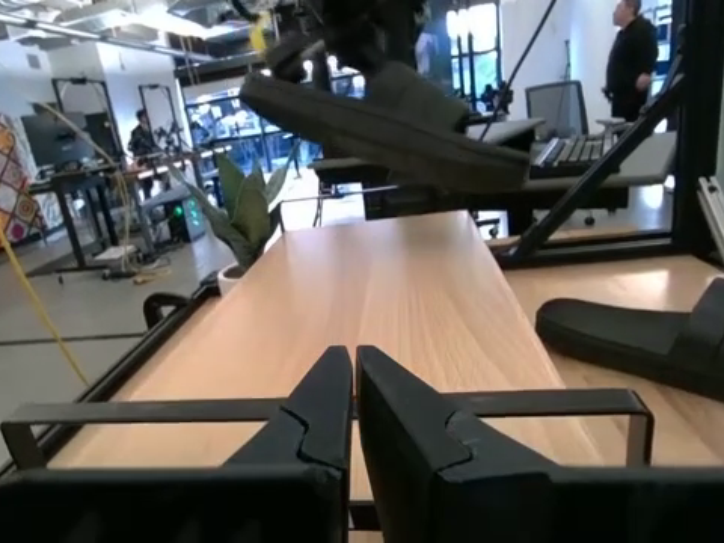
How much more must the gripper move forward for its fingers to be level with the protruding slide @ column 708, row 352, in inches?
About 9.5in
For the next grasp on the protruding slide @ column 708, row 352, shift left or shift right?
Right
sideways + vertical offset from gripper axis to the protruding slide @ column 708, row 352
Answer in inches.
12.1in to the right and 5.1in down
